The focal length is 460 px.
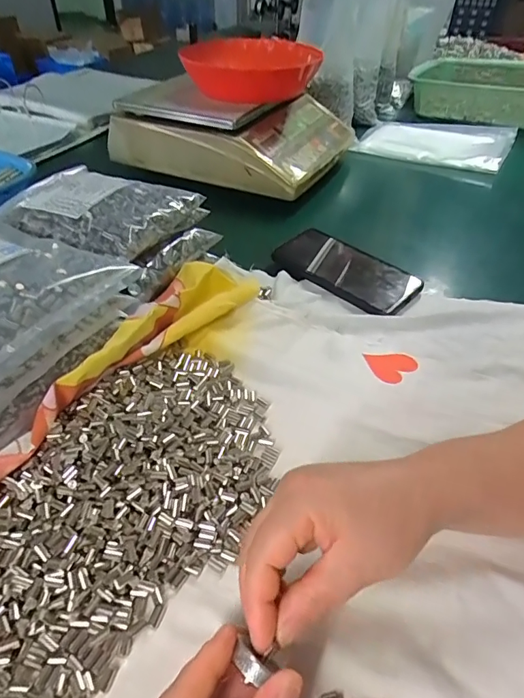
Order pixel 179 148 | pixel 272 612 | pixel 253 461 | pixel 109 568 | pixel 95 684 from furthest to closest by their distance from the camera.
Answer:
pixel 179 148 → pixel 253 461 → pixel 109 568 → pixel 95 684 → pixel 272 612

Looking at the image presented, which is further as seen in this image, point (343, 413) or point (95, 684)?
point (343, 413)

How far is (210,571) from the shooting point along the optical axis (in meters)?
0.281

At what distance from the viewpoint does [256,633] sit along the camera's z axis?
0.676 ft

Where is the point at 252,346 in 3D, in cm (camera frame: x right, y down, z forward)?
(-0.9, -0.2, 42.7)

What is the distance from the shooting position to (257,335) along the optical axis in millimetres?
440

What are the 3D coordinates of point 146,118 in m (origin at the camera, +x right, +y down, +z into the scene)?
(-0.163, -0.326, 0.647)

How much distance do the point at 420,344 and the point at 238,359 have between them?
17.3 centimetres

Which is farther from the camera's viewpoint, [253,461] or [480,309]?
[480,309]

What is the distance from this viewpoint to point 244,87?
668mm

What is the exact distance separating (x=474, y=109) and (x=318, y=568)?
96.1 cm

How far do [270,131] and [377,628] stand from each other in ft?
2.039

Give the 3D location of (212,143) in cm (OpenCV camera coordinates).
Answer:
(-6.6, -27.9, 61.9)

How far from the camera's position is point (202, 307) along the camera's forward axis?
1.407ft

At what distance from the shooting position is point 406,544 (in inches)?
8.86

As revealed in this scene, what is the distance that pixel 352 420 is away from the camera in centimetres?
36.3

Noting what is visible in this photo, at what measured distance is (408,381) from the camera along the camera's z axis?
1.312 ft

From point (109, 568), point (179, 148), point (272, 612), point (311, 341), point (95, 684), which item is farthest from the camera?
point (179, 148)

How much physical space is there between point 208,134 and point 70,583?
0.555 m

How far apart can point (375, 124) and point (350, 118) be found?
89mm

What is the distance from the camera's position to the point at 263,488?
0.319 meters

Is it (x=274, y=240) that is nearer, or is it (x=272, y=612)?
(x=272, y=612)

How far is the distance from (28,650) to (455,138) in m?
0.921
